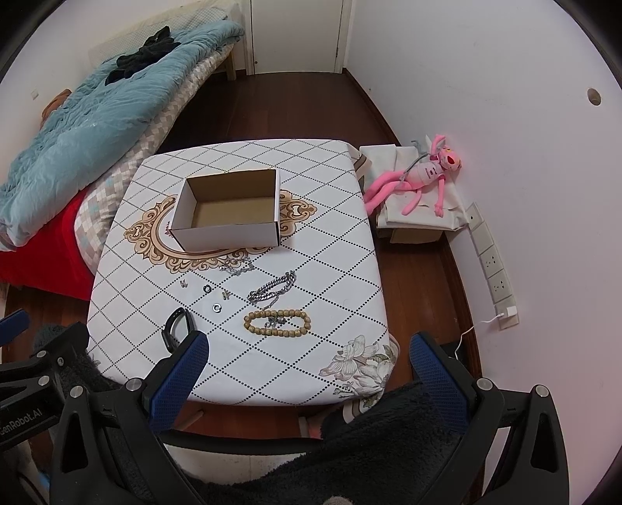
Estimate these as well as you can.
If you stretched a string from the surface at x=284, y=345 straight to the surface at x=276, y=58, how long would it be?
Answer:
241.8 centimetres
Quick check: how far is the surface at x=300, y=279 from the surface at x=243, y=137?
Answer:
119.5 centimetres
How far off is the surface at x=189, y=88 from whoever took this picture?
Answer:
78.0 centimetres
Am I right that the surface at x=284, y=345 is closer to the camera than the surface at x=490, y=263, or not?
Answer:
Yes
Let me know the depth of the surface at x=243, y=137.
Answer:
122.6 centimetres
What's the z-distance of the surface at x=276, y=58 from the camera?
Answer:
161.2 centimetres
